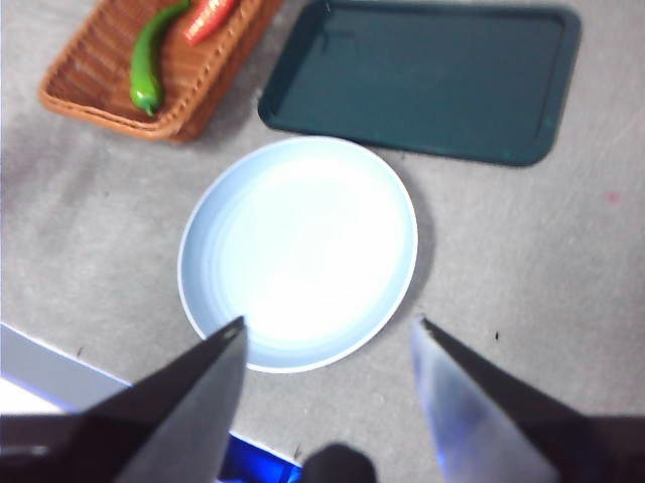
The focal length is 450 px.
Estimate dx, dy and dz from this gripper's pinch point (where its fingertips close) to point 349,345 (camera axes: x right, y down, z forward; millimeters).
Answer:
(13, 48, 209)

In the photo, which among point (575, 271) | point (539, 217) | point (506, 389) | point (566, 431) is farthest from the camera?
point (539, 217)

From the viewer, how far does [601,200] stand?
33.1 centimetres

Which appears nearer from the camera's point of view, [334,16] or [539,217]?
[539,217]

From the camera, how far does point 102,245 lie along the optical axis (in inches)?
17.30

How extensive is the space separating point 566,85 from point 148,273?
38.9 centimetres

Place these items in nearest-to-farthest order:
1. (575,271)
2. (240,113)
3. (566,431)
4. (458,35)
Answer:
1. (566,431)
2. (575,271)
3. (458,35)
4. (240,113)

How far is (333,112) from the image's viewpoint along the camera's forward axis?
423 mm

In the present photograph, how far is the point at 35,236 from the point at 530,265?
1.528ft

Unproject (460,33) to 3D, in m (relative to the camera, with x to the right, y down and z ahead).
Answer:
(0.118, -0.189, 0.417)

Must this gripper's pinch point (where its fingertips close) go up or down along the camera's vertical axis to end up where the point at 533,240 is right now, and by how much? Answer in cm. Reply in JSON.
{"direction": "up", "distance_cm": 2.9}

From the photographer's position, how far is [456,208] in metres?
0.358

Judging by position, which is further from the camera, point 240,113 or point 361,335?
point 240,113

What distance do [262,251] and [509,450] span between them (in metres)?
0.326

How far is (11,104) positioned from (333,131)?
1.417 feet

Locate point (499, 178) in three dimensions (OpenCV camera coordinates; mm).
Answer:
(133, -48, 358)

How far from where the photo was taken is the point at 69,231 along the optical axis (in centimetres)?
45.7

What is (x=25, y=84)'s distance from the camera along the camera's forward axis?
1.880 feet

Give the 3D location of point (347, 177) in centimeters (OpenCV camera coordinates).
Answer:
(1.4, -5.5, 39.5)

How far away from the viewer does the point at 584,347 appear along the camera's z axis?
298 millimetres

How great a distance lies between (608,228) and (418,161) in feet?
0.485

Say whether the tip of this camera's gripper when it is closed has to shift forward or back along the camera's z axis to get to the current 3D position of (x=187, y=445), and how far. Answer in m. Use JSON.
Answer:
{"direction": "back", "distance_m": 0.035}

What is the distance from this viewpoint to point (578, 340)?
30.1cm

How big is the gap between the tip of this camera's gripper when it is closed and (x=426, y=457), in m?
0.218

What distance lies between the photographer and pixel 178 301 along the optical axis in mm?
394

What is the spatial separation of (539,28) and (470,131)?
117 millimetres

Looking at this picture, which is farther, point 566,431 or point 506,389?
point 506,389
